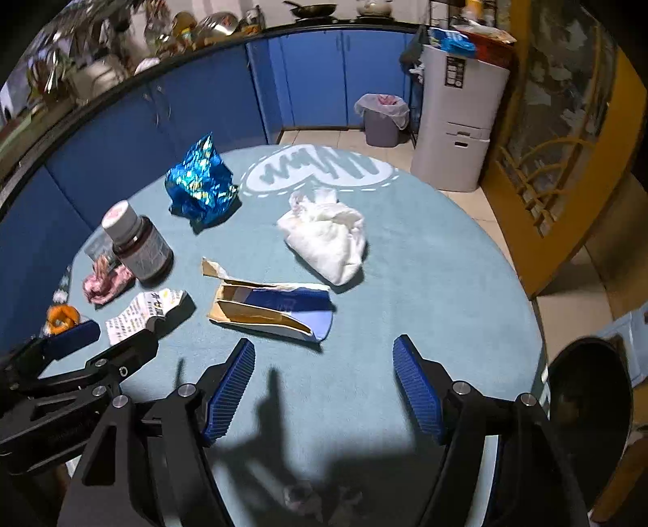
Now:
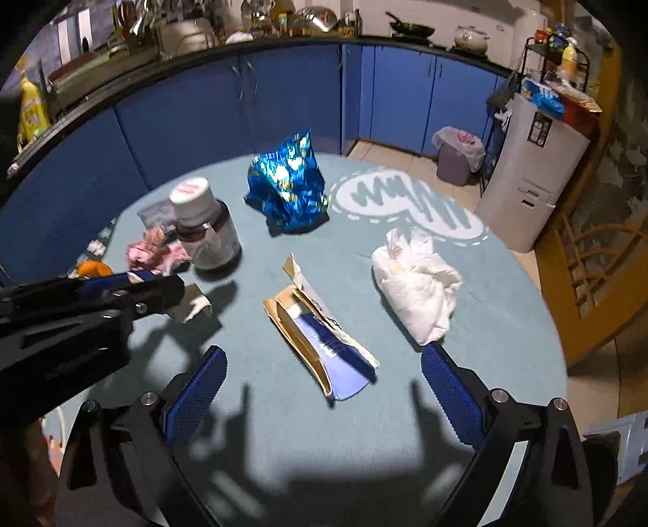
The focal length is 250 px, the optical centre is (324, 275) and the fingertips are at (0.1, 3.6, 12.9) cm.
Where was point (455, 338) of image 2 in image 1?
[377, 274]
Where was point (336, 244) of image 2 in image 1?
[249, 223]
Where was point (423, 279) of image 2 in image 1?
[322, 225]
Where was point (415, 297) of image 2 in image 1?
[317, 242]
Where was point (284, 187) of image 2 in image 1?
[195, 188]
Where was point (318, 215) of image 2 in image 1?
[230, 202]
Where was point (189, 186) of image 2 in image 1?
[115, 211]
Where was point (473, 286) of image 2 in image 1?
[388, 223]
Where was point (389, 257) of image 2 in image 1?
[291, 217]
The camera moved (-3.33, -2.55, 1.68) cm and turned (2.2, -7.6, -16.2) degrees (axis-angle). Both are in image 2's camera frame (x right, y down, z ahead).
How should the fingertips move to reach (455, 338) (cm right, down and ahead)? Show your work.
Same point in image 1: (377, 274)
Lens distortion: too large to triangulate
Depth ≈ 15.3 cm
Right of the camera ≈ 9.2 cm
Down from the camera ≈ 4.4 cm
From the fingertips = (right, down, depth) − fingertips = (9.2, 4.4, 15.3) − (0.1, 3.6, 12.9) = (9.1, 0.8, 2.4) cm
Between the fingers? no
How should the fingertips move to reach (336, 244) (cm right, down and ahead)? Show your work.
Same point in image 1: (249, 223)
Lens distortion: small
Corrected for the turn = (249, 223) rotated by (-2.2, 7.6, 16.2) degrees = (299, 220)
Parallax in x = 299 − 336 = -37 px
Pixels from centre = 299 − 324 = -25 px
Depth = (focal length × move right − pixels from centre × move ahead) / parallax = (250 × (-3.33) − (-25) × 1.68) / (-37) = (-832.5 − (-42)) / (-37) = -790.5 / (-37) = 21.4 cm
Right of the camera = (x − centre x) × depth / focal length = (336 − 324) × 21.4 / 250 = 1.0 cm
Down from the camera = (y − centre y) × depth / focal length = (244 − 275) × 21.4 / 250 = -2.7 cm
From the fingertips = (right, down, depth) − fingertips = (1.0, -2.7, 21.4) − (0.1, 3.6, 12.9) = (0.9, -6.3, 8.5) cm
Between the fingers? no
